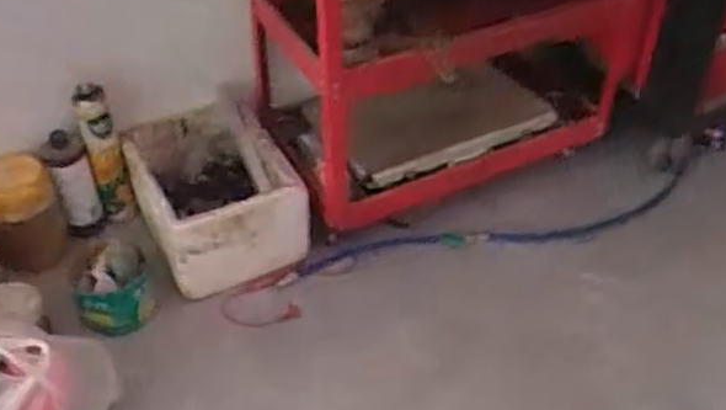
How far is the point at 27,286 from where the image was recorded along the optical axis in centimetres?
135.4

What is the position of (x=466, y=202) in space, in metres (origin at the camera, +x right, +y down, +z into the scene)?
(0.203, -0.005, 1.619)

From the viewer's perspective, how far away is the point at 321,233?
1.557 m

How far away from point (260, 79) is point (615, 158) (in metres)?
0.741

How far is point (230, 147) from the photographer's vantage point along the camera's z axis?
5.237 feet

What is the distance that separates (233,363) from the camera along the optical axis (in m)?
1.500

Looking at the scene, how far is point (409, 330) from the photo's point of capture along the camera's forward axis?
1474mm

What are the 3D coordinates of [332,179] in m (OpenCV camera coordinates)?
(-0.055, -0.047, 1.497)

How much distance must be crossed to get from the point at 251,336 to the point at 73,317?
1.010ft

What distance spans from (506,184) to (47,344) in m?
0.919

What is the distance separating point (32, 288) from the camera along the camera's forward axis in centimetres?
135.1

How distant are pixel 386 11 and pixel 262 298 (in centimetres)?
61.8

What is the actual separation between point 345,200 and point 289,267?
161 millimetres

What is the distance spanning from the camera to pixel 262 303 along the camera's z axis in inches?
58.17

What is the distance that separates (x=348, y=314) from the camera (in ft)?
4.856

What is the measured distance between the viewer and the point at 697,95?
5.567 ft

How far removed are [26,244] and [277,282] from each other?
0.472 metres

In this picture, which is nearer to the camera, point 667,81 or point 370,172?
point 370,172

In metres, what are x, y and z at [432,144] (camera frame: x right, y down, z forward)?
(0.130, -0.113, 1.552)

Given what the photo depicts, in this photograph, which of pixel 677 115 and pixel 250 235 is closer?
pixel 250 235
